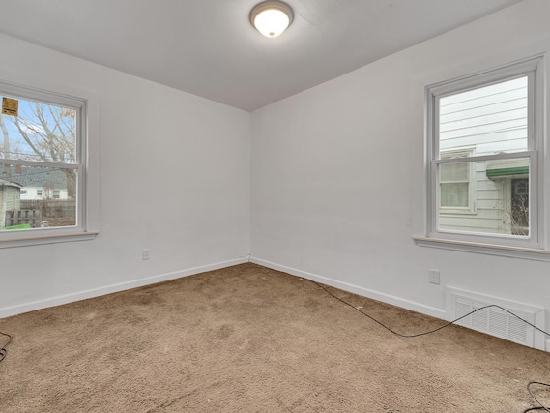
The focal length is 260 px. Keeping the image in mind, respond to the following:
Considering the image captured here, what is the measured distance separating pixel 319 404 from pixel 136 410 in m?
0.93

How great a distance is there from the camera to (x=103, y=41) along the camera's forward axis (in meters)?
2.32

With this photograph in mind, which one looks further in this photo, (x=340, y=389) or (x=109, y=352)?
(x=109, y=352)

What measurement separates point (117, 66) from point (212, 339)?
2908 mm

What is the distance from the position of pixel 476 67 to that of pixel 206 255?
11.6ft

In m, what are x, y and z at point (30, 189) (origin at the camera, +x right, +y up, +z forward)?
(-2.35, 0.17, 2.43)

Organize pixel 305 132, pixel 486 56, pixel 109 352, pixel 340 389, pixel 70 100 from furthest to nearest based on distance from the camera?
pixel 305 132
pixel 70 100
pixel 486 56
pixel 109 352
pixel 340 389

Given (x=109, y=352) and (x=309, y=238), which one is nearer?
(x=109, y=352)

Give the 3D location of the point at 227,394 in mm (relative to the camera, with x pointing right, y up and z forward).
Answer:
(-262, -1026, 1424)

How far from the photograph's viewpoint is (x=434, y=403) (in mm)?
1401

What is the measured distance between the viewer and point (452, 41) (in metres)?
2.28

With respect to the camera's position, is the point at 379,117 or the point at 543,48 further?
the point at 379,117

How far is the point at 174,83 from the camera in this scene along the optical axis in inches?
126

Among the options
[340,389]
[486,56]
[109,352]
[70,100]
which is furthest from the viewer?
[70,100]

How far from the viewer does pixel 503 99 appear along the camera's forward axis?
216 cm

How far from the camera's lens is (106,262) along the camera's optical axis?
2818 millimetres

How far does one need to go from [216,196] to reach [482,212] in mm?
3069

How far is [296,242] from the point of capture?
11.8ft

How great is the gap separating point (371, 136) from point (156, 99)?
8.46 ft

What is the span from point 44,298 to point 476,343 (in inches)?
146

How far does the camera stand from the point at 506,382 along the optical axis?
5.17 feet

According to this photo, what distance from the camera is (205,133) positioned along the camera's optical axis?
370 cm

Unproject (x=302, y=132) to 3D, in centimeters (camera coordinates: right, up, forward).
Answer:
(35, 98, 348)
